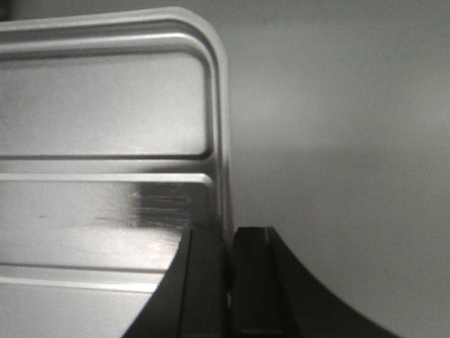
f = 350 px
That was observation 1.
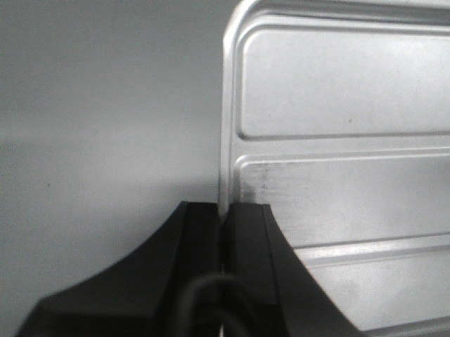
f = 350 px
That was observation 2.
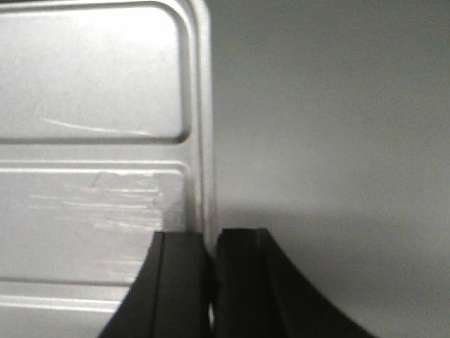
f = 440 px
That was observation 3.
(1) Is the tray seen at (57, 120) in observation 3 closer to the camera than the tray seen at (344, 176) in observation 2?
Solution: Yep.
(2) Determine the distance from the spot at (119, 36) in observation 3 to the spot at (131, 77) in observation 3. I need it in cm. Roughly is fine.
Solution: 1 cm.
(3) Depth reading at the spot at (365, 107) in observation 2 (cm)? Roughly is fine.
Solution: 14 cm.
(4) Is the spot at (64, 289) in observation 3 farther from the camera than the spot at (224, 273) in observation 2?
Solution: Yep.
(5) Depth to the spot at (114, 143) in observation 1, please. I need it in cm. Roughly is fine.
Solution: 14 cm.
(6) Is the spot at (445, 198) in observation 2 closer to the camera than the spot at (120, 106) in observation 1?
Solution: Nope.
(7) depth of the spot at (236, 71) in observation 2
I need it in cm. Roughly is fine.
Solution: 13 cm.
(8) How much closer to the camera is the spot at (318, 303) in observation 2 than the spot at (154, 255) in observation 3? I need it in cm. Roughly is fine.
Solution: 3 cm.
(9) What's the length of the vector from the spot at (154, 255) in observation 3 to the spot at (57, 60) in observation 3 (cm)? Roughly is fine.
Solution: 6 cm.
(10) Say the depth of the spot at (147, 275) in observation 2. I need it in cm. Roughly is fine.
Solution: 7 cm.
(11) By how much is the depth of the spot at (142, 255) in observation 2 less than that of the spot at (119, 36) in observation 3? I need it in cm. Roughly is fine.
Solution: 4 cm.
